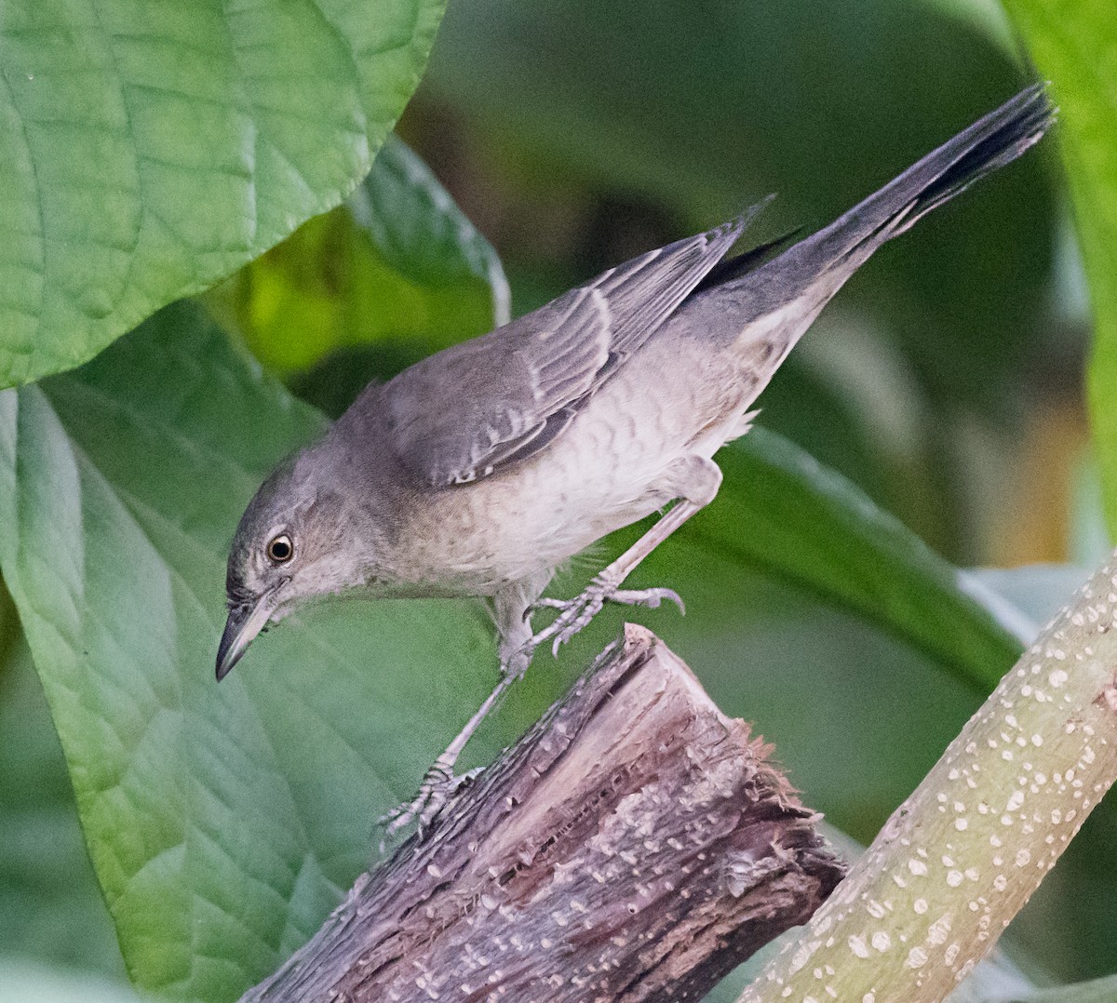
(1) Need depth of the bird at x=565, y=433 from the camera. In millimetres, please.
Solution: 320
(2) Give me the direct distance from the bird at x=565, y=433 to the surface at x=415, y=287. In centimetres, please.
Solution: 8.4
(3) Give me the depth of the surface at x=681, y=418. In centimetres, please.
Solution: 31.6
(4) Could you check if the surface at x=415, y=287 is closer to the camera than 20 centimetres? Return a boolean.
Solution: false
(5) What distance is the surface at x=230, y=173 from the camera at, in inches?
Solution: 11.5
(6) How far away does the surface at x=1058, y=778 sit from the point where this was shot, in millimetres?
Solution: 289
